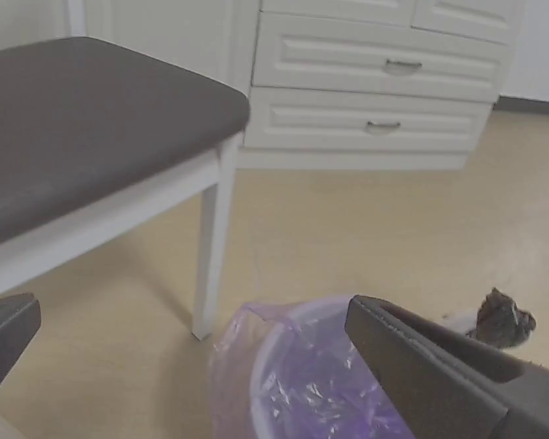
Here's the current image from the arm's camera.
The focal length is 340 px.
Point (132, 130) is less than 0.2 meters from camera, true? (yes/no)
No.
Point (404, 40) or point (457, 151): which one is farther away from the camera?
point (457, 151)
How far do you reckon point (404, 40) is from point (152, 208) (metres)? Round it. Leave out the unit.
0.80
